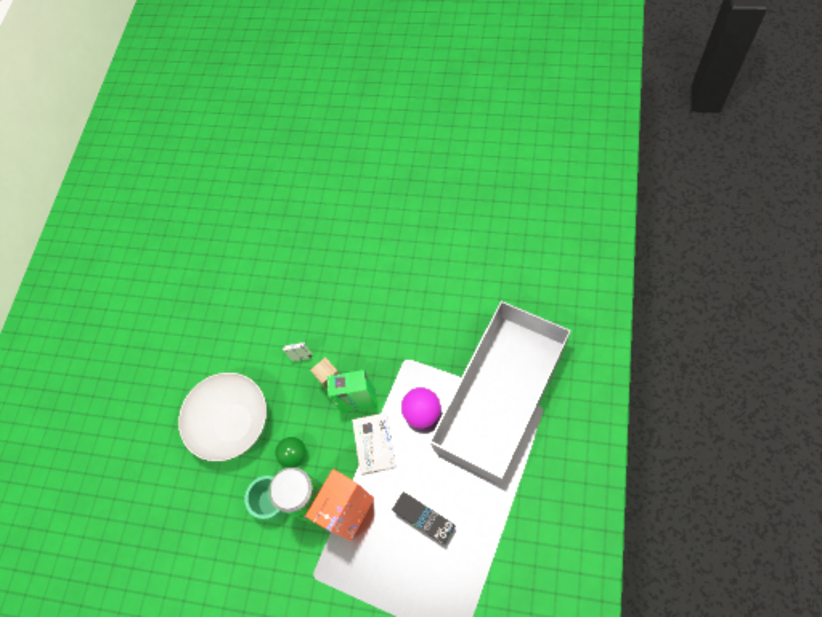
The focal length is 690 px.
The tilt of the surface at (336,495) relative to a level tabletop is 0 degrees.
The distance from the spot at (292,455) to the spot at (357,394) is 12.4 cm.
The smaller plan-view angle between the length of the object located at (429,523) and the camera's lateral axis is 32 degrees.
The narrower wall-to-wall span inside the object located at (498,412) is 10.1 cm.
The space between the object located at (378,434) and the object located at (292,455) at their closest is 6.9 cm.
